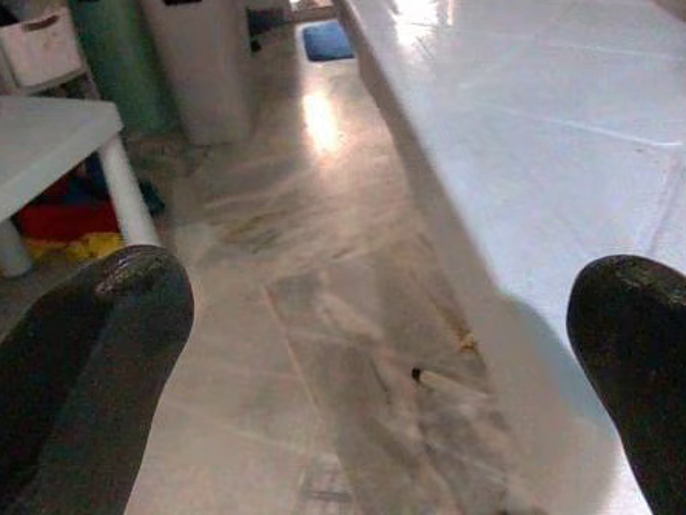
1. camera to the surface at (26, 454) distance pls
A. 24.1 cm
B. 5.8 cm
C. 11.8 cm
B.
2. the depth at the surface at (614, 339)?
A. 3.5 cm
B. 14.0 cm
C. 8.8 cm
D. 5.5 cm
C.
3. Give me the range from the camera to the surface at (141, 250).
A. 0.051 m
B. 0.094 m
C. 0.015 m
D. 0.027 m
B.
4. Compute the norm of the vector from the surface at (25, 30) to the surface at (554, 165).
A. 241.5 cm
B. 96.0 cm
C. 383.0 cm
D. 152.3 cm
D.
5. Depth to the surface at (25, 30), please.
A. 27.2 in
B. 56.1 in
B.
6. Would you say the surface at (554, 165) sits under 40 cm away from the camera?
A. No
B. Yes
B.
